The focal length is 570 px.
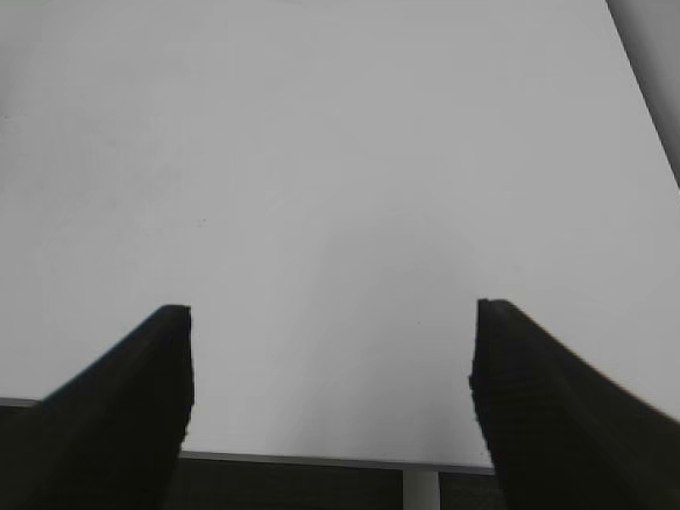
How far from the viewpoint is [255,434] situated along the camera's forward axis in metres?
0.34

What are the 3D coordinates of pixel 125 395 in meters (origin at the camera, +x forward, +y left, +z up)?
(0.087, 0.032, -0.021)

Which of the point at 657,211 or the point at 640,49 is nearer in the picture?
the point at 657,211

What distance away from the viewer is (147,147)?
1.494 feet

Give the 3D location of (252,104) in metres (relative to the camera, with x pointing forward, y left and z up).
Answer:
(0.486, 0.076, 0.130)

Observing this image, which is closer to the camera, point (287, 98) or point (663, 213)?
point (663, 213)

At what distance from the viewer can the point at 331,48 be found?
530 mm

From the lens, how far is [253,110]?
0.48m

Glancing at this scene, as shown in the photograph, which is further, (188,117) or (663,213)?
(188,117)

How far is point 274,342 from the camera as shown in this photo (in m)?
0.37

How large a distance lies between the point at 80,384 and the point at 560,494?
0.07m

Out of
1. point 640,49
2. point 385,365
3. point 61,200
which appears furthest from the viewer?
point 640,49

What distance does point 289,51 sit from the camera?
0.53 meters

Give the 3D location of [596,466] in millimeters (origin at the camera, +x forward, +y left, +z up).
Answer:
(72, -31, -26)

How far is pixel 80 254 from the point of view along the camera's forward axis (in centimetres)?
39.9

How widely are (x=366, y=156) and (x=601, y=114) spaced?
21.1cm

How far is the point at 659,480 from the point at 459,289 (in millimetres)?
331

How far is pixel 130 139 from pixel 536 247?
0.33m

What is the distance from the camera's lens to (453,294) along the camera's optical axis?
389 millimetres

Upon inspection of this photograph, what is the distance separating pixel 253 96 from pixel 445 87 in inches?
6.70

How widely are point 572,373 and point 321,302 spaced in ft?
0.98

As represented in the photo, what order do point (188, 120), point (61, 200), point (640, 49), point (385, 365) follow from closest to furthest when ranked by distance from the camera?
point (385, 365) → point (61, 200) → point (188, 120) → point (640, 49)

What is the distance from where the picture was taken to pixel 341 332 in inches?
14.65
